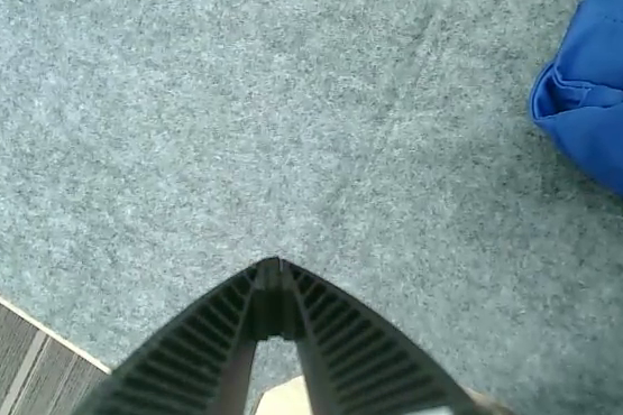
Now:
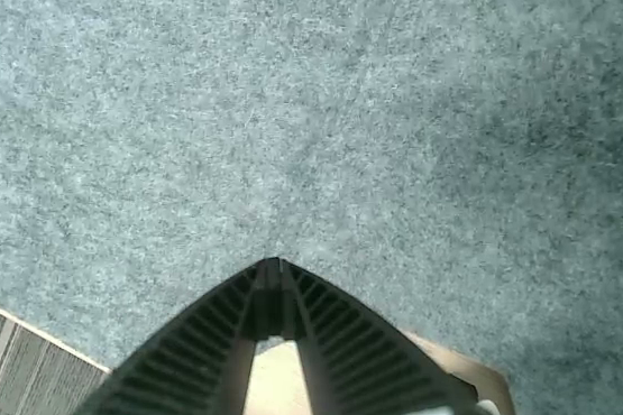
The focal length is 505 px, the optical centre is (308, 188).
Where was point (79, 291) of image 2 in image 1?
[120, 314]
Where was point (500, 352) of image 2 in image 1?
[514, 392]
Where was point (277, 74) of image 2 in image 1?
[313, 124]
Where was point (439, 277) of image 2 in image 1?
[457, 316]
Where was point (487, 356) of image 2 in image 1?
[502, 395]
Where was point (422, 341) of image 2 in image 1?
hidden
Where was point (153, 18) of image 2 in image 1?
[206, 71]
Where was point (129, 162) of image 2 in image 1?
[175, 197]
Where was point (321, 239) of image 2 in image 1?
[347, 275]
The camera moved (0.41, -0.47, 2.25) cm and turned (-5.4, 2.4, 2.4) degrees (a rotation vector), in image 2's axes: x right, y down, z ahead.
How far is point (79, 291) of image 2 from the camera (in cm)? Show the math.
In image 1: (120, 314)
Lens distortion: small
Corrected for the turn = (120, 314) rotated by (5.4, -2.4, -2.4) degrees = (104, 274)
Parallax in x = 104 - 79 = 25 px
Pixels from centre = 104 - 308 = -204 px
Depth = (focal length * move right - pixels from centre * move ahead) / parallax = (505 * 0.41 - (-204) * 2.25) / 25 = (207.05 - (-459)) / 25 = 666.05 / 25 = 26.6 cm
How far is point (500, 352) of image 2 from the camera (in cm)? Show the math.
In image 1: (514, 392)
Lens distortion: small
Corrected for the turn = (514, 392) rotated by (5.4, -2.4, -2.4) degrees = (491, 328)
Parallax in y = 328 - 352 = -24 px
Pixels from centre = 328 - 188 = 140 px
Depth = (focal length * move down - pixels from centre * move ahead) / parallax = (505 * (-0.47) - 140 * 2.25) / (-24) = (-237.35 - 315) / (-24) = -552.35 / (-24) = 23.0 cm
